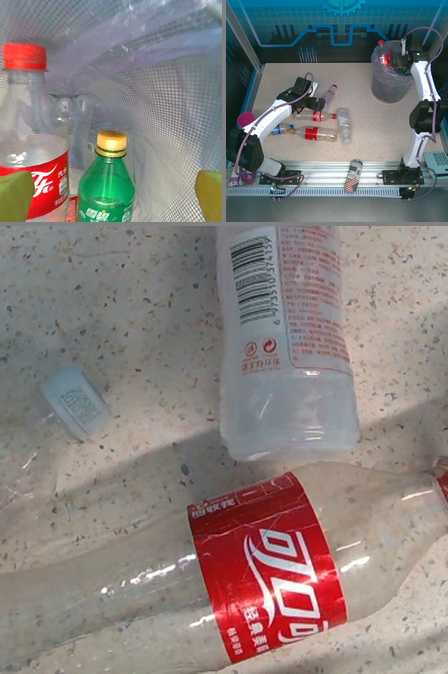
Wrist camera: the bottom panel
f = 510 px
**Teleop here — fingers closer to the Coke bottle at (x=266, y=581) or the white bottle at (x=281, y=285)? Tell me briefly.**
The answer is the Coke bottle.

